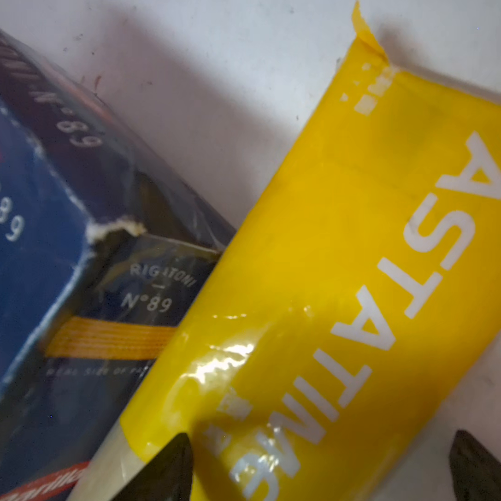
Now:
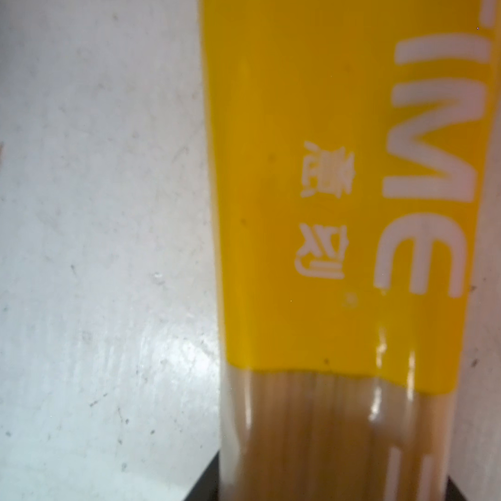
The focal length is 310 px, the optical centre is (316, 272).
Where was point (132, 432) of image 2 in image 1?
out of view
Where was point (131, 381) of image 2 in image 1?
out of view
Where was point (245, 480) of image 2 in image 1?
moved
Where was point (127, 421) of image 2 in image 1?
out of view
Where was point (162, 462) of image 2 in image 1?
out of view
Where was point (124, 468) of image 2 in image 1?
out of view
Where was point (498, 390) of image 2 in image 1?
out of view
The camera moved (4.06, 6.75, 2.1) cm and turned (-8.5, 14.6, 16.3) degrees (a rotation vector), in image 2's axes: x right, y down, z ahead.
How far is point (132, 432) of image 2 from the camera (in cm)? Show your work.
In image 1: out of view, so can't triangulate
Depth ≈ 10.4 cm
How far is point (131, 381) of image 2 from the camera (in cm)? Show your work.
In image 1: out of view, so can't triangulate
Depth ≈ 10.2 cm
